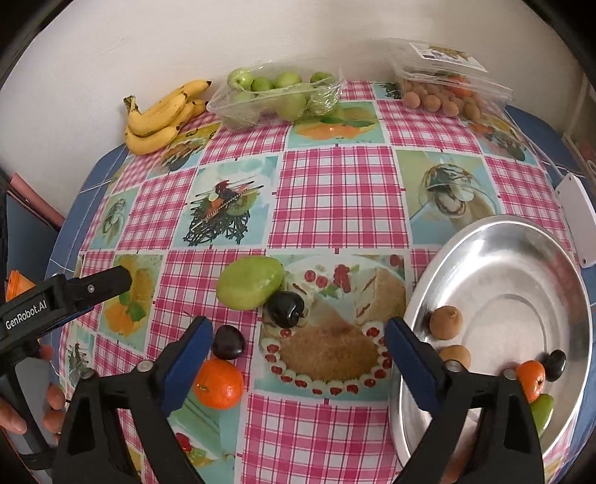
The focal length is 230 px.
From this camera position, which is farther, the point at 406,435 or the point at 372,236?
the point at 372,236

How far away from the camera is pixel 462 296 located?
0.15m

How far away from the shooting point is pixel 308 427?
0.451 ft

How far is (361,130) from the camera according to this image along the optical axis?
239 mm

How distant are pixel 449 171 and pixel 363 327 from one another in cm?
18.8

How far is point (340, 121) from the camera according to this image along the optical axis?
0.26 m

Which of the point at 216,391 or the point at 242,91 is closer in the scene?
the point at 216,391

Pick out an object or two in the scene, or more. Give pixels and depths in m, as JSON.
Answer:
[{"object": "metal bowl", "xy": [484, 238], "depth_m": 0.138}, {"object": "tangerine", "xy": [219, 384], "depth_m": 0.136}, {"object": "tablecloth", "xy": [335, 186], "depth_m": 0.216}, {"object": "green mango", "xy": [250, 283], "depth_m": 0.161}]

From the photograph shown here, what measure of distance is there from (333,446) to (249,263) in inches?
6.18

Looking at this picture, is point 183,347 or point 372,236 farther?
point 372,236

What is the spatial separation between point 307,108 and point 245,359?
0.943ft

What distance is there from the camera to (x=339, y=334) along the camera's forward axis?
16.3 centimetres

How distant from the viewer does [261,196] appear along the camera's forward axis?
0.23m

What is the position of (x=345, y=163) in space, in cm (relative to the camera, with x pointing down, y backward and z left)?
(-9.9, -22.6, -5.2)

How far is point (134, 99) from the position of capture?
1.009 feet

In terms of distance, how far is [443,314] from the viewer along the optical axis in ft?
0.43

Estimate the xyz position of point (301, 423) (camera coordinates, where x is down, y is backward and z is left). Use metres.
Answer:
(0.127, -0.140, -0.004)

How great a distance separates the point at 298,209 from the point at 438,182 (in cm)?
14.8
